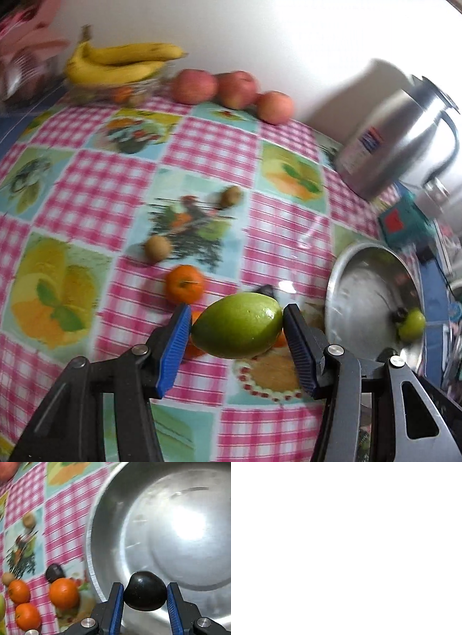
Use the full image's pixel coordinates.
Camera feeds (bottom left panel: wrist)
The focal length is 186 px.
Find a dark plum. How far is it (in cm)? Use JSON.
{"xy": [145, 595], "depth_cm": 11.1}
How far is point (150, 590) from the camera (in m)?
0.111
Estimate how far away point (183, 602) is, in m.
0.095
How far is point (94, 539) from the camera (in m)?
0.188
